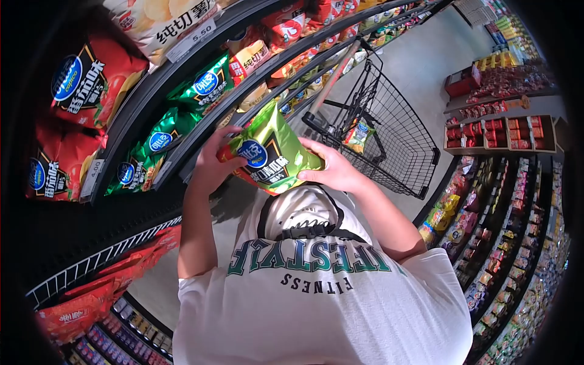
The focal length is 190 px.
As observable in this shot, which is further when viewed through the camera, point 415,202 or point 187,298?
point 415,202

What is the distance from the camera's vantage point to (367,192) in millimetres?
350

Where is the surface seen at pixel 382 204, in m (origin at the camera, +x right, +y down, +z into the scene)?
(0.182, 0.028, 0.344)

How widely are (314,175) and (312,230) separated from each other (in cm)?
10.2

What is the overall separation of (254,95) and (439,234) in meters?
1.815

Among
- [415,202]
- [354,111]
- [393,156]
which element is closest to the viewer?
[354,111]

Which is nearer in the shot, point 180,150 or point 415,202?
point 180,150

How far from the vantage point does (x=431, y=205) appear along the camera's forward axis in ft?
4.861

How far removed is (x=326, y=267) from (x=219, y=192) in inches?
46.64

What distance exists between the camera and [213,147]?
0.304m

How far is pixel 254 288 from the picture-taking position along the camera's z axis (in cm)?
22.9

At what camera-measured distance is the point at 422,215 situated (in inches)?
57.42

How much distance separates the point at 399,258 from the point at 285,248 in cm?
26.3

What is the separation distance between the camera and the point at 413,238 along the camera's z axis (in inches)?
13.25

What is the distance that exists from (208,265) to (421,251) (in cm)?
47.1

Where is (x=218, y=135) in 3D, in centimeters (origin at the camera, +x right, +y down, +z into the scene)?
(-12.8, -9.6, 30.1)

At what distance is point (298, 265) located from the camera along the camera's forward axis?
0.862 feet

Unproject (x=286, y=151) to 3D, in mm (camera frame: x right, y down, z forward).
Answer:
(-9, -65, 310)

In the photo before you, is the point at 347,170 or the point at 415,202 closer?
the point at 347,170

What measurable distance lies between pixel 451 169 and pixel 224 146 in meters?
2.363

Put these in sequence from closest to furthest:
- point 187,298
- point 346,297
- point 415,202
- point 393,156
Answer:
point 346,297 < point 187,298 < point 393,156 < point 415,202

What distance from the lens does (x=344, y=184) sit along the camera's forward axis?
0.350m

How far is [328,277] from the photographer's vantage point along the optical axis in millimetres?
238
